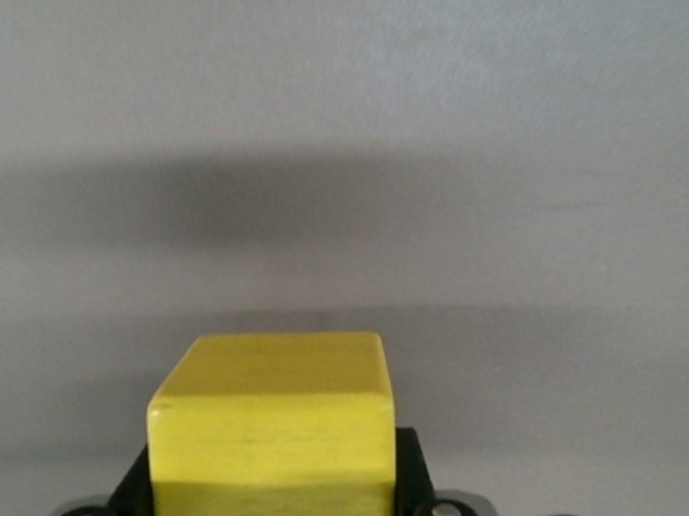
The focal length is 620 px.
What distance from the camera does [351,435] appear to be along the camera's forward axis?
12.5 centimetres

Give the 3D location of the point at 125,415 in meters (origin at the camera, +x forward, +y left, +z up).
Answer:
(0.204, 0.072, -0.052)

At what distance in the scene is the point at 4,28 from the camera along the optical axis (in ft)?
0.574

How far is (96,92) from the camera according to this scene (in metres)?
0.178

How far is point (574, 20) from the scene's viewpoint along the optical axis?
0.169 meters

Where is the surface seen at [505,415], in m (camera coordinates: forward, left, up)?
(0.199, -0.050, -0.050)

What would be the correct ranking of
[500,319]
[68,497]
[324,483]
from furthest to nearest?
[68,497] → [500,319] → [324,483]

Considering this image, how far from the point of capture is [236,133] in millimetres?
180

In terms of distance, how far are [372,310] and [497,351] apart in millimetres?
41

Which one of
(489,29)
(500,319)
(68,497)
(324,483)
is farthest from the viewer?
(68,497)

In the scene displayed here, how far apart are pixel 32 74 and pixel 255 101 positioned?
0.067 meters

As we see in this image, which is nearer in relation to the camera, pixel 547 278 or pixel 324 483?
pixel 324 483

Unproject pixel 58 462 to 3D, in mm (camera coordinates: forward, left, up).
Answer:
(210, 98, -70)

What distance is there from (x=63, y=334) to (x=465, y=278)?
0.129 metres

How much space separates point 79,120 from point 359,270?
0.312 ft

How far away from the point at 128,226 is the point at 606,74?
14.6 centimetres

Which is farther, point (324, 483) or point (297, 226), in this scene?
point (297, 226)

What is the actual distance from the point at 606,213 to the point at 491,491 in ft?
0.315

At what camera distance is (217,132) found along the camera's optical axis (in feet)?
0.591

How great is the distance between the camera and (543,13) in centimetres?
16.8

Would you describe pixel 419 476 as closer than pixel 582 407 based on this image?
Yes

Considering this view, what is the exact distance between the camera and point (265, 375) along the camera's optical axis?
0.140 meters

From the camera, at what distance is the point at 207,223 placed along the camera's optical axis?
18.7 centimetres
